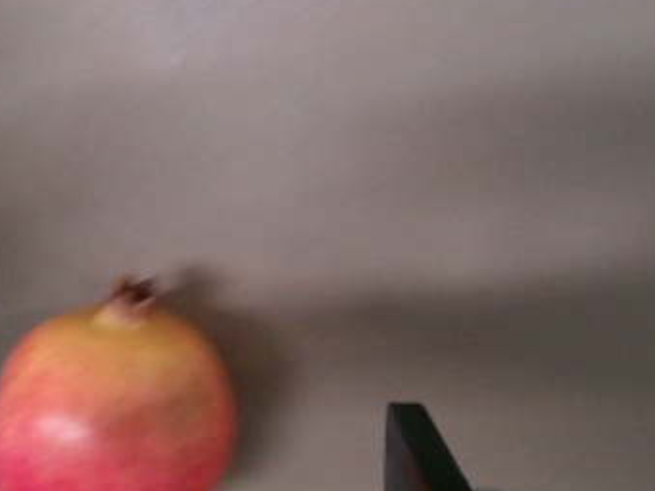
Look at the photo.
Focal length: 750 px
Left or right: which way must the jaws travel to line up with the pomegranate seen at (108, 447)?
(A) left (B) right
A
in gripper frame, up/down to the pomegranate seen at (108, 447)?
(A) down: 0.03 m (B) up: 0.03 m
A
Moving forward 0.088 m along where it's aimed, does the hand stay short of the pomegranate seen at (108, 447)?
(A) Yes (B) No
B
